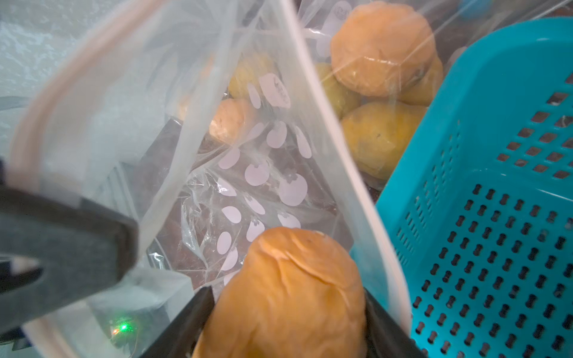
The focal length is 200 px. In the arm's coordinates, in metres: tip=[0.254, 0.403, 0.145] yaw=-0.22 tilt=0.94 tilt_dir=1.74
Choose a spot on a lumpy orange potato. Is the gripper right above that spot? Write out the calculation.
Lumpy orange potato: pixel (291, 288)
Going straight down, the gripper lands at: (281, 295)
Offset right in the picture ~ 0.016 m
Offset up in the picture ~ 0.006 m
Picture right, in the arm's axes = (cos(yaw), sin(yaw)) = (cos(-0.22), sin(-0.22)) = (0.976, -0.218)
Picture up, in the arm's axes = (-sin(yaw), cos(yaw)) = (0.218, 0.976)
Move = offset right * picture right + offset up * picture up = 0.016 * (0.976, -0.218) + 0.006 * (0.218, 0.976) = (0.017, 0.002) m
Goal = tip + move = (0.254, 0.403) + (0.017, 0.002) = (0.271, 0.405) m
Distance to move = sqrt(0.017**2 + 0.002**2) = 0.017 m
Lined up (within 0.02 m)? 0.017 < 0.02, so yes
